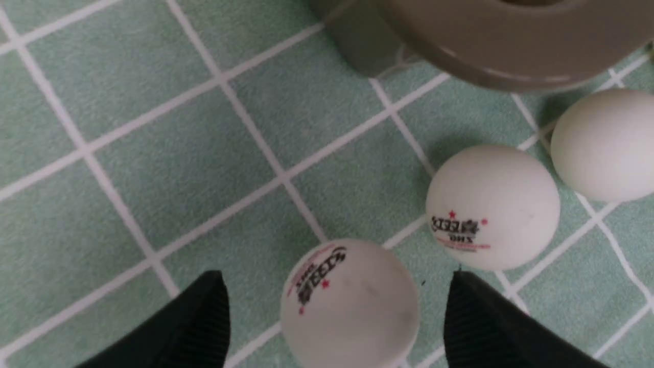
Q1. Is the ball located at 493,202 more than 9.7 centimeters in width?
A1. No.

